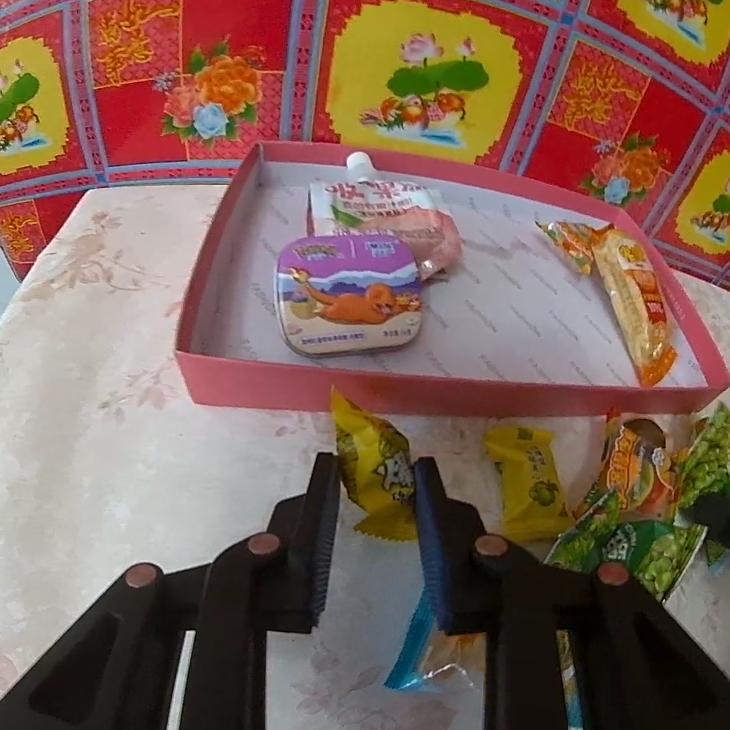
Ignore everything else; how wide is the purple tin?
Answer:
60mm.
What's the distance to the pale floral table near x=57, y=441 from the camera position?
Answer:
121mm.
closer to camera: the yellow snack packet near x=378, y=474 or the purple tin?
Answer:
The yellow snack packet.
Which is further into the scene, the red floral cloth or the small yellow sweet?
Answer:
The red floral cloth.
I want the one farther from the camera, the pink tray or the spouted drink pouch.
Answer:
The spouted drink pouch.
